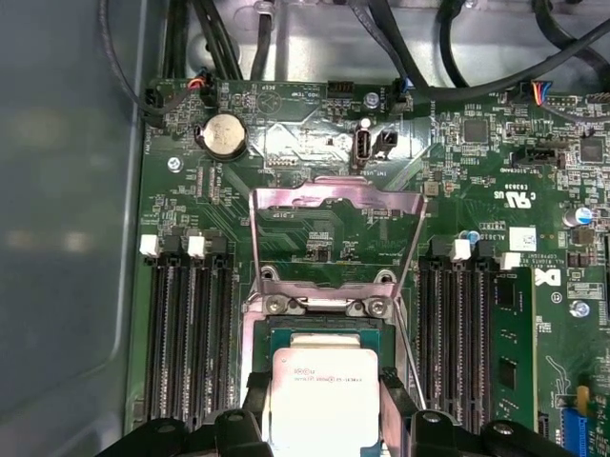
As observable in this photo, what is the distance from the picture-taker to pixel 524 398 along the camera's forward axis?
0.481ft

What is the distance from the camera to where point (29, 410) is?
0.11 meters

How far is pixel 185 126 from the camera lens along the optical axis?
0.18 metres

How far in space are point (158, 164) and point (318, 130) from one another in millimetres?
79

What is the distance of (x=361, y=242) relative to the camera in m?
0.18

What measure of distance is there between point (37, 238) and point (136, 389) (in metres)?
0.09

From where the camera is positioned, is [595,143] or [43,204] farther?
[595,143]

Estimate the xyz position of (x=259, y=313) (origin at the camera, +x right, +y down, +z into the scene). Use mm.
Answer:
(-20, 37, 174)

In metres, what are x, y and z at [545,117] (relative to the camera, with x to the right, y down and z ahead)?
(0.121, -0.058, 0.187)

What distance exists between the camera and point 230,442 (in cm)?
9.2

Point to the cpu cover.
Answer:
[335, 195]

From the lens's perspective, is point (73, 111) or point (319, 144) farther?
point (319, 144)

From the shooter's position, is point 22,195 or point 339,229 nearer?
point 22,195

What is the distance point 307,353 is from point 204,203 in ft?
0.28

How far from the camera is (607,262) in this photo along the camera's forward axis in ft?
0.59

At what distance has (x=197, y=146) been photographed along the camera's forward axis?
184 mm

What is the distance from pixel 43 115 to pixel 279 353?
0.382ft

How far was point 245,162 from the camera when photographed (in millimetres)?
183
